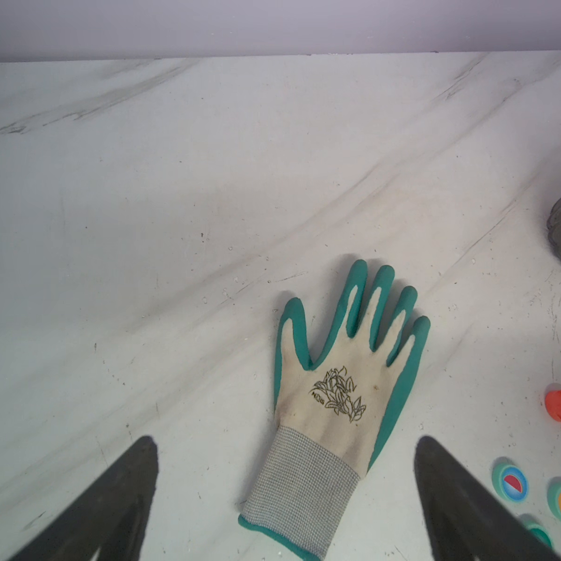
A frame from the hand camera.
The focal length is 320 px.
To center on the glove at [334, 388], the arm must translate right.
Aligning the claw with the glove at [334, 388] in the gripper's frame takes 4 centimetres right and 11 centimetres down.
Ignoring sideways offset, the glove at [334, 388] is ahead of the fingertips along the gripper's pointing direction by 13 centimetres.
